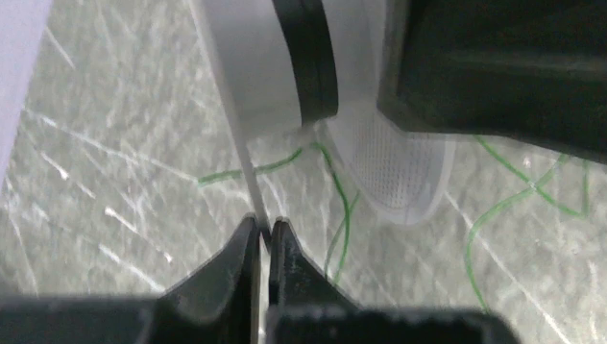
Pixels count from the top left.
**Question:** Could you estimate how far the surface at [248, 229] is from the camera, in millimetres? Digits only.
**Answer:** 122

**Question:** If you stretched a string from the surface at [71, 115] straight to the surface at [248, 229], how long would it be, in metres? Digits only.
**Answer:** 0.371

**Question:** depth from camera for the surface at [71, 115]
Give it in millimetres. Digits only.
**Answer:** 412

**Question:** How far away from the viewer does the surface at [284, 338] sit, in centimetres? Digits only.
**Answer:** 3.3

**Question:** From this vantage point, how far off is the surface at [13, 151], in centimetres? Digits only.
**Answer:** 45.4

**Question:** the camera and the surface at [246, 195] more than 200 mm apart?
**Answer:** yep

